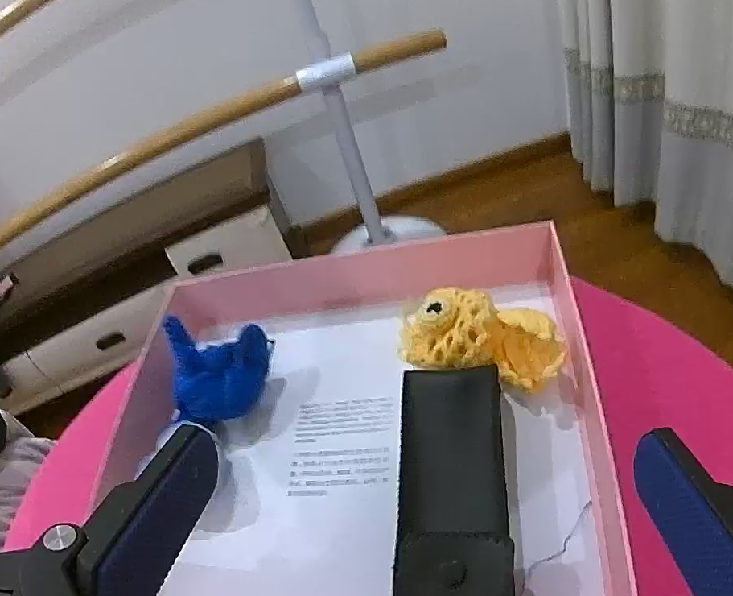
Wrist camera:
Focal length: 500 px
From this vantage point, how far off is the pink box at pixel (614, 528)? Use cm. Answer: The distance between the lens and the pink box at pixel (614, 528) is 18.2 centimeters.
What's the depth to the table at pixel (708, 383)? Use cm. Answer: In this image, the depth of the table at pixel (708, 383) is roughly 24.7 centimeters.
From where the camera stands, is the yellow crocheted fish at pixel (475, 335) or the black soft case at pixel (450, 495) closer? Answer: Between the yellow crocheted fish at pixel (475, 335) and the black soft case at pixel (450, 495), the lens is nearest to the black soft case.
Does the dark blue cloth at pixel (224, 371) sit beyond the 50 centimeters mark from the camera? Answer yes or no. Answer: no
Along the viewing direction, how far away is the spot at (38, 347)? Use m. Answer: The estimated depth of the spot at (38, 347) from the camera is 1.315 meters.
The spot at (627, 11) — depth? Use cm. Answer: From the lens, the spot at (627, 11) is about 94.4 centimeters away.
